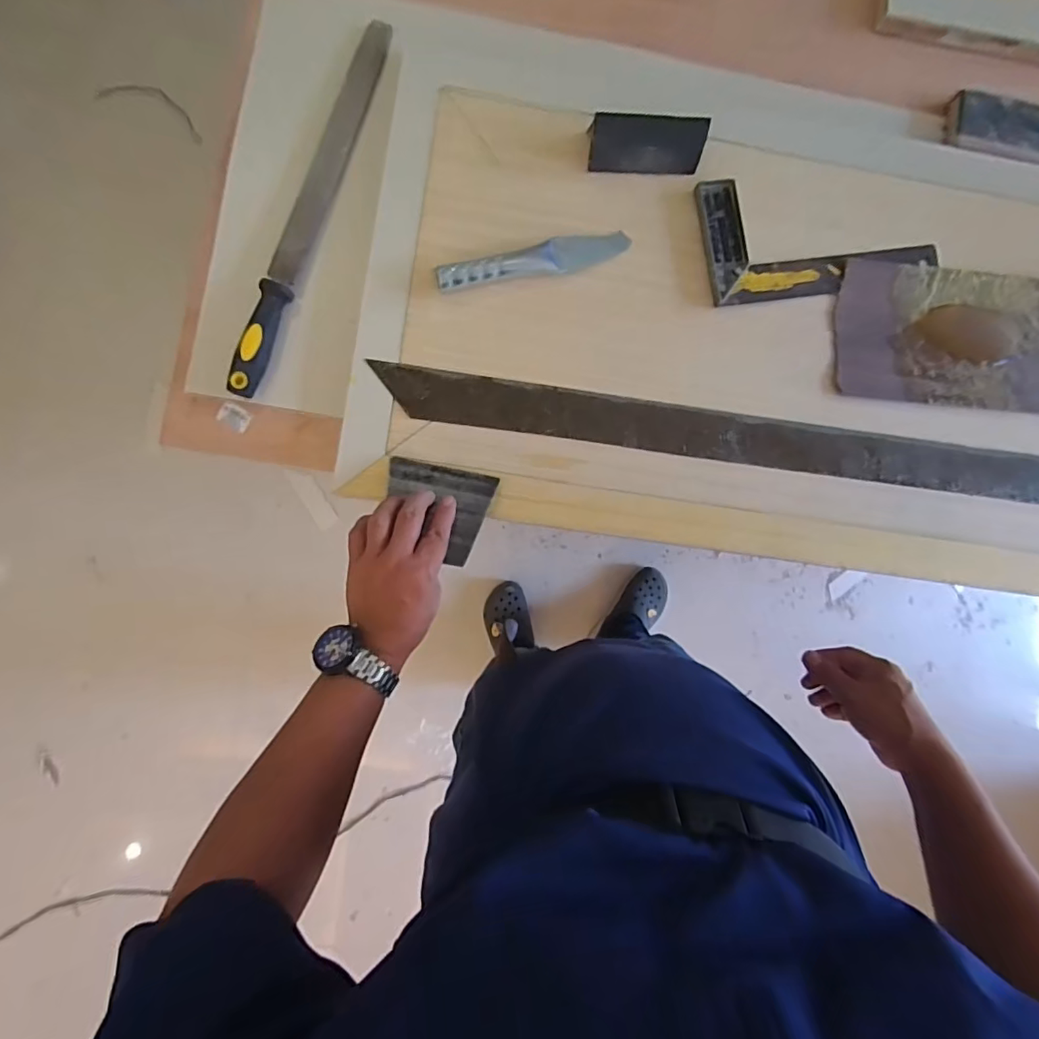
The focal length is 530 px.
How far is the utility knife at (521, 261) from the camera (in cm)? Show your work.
Opposite edges: (435, 274), (629, 246)
Actual span across the view ≈ 19.6 cm
Span in the image = √((629 − 435)² + (274 − 246)²) = 196 px
Depth = focal length × actual span / span in the image = 530 × 19.6 / 196 = 53.0 cm
